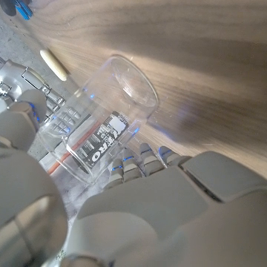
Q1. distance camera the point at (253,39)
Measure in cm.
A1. About 6.5 cm.

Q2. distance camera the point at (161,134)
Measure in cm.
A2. About 23.5 cm.

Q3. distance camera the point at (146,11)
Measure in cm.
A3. About 9.2 cm.

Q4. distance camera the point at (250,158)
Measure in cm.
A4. About 12.1 cm.

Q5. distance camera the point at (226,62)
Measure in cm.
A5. About 8.0 cm.

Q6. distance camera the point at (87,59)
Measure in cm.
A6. About 23.3 cm.

